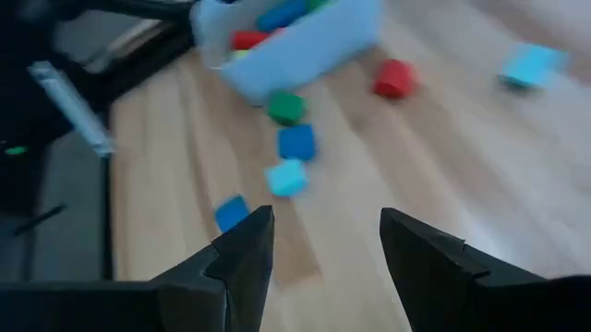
Question: Please say if the blue block @ (233, 212) is on the left or right of the tool. Return JSON.
Answer: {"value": "left"}

Question: In the gripper's camera frame: up or down to point at the red block @ (394, 86)? Return JSON.
Answer: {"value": "up"}

Question: To get my fingers lined up with the red block @ (394, 86), which way and how far do I move sideways? I need it in centimeters. No need to be exact. Return JSON. Count right as positive.
Answer: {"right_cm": 8}

Question: Which side would I find the small bright-blue block @ (296, 144) on relative to my fingers, left or right? Return JSON.
Answer: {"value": "left"}

